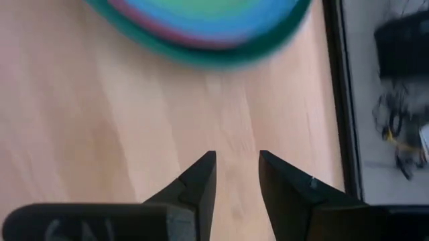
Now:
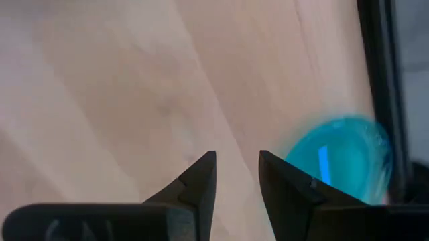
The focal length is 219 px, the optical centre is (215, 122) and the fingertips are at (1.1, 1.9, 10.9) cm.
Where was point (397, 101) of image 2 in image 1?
[358, 180]
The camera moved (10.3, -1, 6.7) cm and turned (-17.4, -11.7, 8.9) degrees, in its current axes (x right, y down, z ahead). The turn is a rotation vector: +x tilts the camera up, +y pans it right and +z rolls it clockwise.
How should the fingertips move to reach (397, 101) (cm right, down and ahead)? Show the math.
Match in image 1: (358, 180)
Lens distortion: small
Corrected for the turn = (358, 180) rotated by (17.4, 11.7, -8.9) degrees = (432, 86)
Disparity in x = 432 - 397 = 35 px
Pixels from centre = 432 - 215 = 217 px
Depth = (focal length * move right - pixels from centre * move ahead) / disparity = (219 * 10.3 - 217 * 6.7) / 35 = (2255.7 - 1453.9) / 35 = 801.8 / 35 = 22.9 cm
Right of the camera ~ 19.2 cm
Down from the camera ~ -2.2 cm
Offset = (right, down, depth) - fingertips = (19.2, -2.2, 22.9) - (1.1, 1.9, 10.9) = (18.1, -4.1, 12.0) cm
Between the fingers? no
